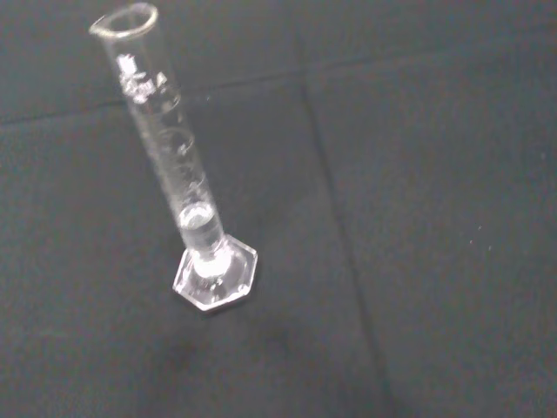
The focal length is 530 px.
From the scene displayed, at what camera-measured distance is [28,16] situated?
2.289ft

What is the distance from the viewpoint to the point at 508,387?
0.31 meters

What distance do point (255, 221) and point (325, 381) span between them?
0.461 ft

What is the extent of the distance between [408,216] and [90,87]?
36.8cm

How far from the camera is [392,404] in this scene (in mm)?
312

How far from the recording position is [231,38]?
1.976 feet

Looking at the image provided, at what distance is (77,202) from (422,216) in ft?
0.93

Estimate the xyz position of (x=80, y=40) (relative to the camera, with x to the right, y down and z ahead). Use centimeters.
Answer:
(-23.8, -20.2, 63.8)

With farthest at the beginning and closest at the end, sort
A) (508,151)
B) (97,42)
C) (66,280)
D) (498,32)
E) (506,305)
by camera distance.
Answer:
(97,42), (498,32), (508,151), (66,280), (506,305)

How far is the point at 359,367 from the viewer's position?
329mm

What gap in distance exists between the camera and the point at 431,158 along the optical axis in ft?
1.45

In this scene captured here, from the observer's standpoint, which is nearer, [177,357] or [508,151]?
[177,357]

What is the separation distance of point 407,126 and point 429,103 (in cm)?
3.8

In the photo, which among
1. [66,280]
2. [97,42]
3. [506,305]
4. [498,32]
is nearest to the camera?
[506,305]

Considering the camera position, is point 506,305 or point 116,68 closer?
point 116,68

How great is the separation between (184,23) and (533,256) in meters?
0.47

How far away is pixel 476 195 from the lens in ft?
1.34

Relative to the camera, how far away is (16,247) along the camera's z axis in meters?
0.43

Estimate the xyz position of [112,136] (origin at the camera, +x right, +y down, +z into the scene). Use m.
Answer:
(-0.160, -0.070, 0.510)

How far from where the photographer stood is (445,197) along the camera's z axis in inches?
16.18

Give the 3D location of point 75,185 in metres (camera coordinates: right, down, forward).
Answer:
(-0.180, -0.022, 0.469)

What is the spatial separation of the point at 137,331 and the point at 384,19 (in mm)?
426

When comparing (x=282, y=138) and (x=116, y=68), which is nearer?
(x=116, y=68)
